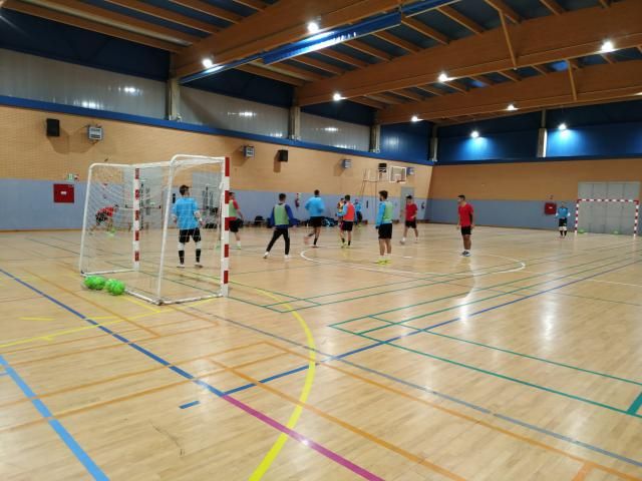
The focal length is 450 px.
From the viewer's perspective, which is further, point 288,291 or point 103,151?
point 103,151

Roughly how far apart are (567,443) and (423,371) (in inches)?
59.9

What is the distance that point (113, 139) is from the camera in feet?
68.2

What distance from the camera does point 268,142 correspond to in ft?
88.2

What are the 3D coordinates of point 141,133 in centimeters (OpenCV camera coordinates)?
(-861, -513, 2159)

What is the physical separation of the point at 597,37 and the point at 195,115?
18423 mm

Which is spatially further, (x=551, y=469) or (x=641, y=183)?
(x=641, y=183)

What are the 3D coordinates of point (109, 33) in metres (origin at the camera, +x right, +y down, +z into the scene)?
(-9.33, -9.15, 19.84)

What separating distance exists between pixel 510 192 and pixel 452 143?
22.9 ft

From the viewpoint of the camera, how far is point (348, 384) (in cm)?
419

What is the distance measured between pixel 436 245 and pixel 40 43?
1844 centimetres

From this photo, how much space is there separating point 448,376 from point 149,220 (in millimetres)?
18850

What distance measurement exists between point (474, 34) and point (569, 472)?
20119 millimetres

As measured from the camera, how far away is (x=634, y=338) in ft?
19.5

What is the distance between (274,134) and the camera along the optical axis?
91.3ft

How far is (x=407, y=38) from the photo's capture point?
20.4 m

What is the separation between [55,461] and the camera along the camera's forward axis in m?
2.84

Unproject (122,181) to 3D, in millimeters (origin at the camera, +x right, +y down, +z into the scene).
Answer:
(-7194, -2131, 16312)

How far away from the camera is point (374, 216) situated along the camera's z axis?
111 ft

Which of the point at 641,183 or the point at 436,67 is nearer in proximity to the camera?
the point at 436,67

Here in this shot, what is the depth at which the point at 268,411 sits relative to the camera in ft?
11.8

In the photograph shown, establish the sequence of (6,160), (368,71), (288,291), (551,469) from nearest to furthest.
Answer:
(551,469)
(288,291)
(6,160)
(368,71)

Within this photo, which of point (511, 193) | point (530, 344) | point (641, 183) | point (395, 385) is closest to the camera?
point (395, 385)
